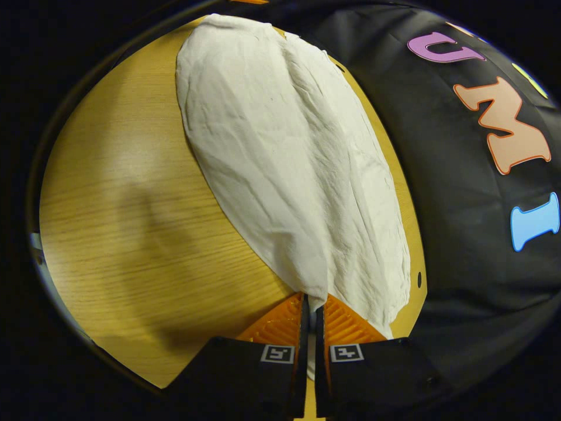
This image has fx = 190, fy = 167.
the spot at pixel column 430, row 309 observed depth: 17.9 in
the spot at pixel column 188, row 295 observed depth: 3.4 in
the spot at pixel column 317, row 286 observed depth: 4.8 in
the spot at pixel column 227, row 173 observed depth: 4.5 in
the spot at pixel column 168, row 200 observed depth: 3.7 in
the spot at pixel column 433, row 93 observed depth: 13.9 in
